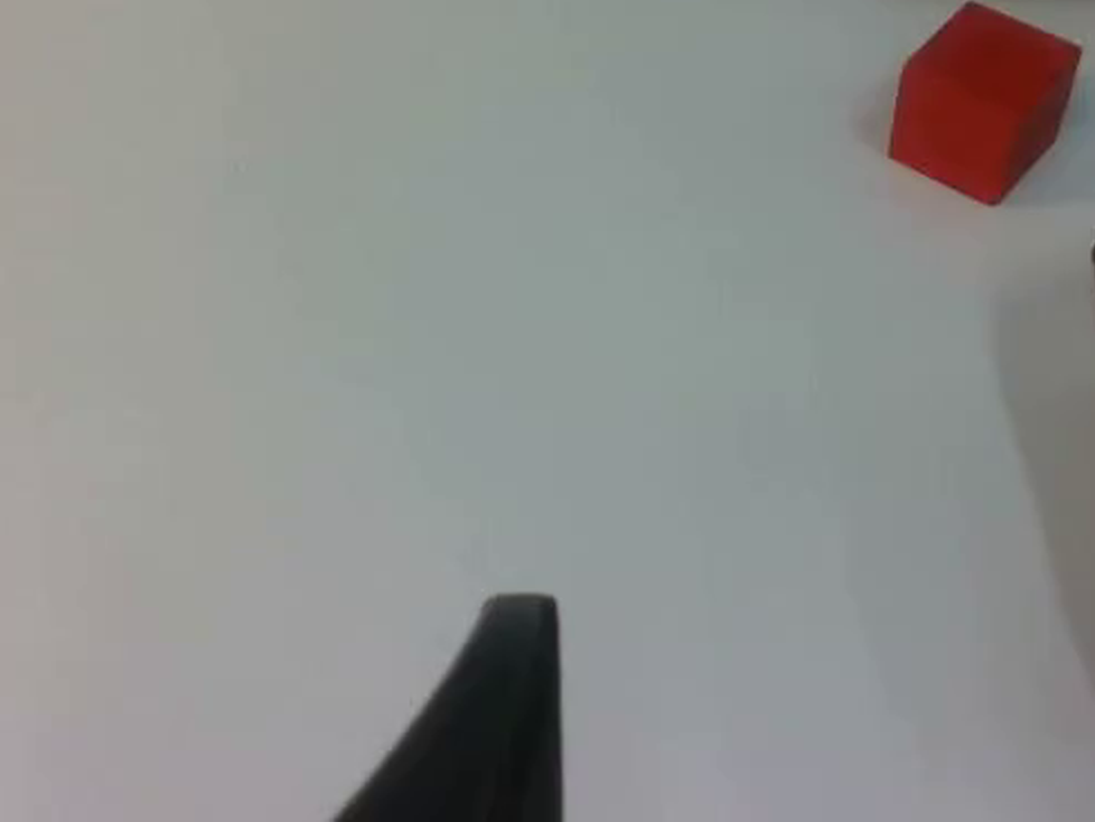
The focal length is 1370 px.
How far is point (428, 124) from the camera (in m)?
0.584
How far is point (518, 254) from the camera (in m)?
0.534
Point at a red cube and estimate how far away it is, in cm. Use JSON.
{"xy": [986, 104], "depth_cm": 50.5}
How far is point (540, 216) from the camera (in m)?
0.546
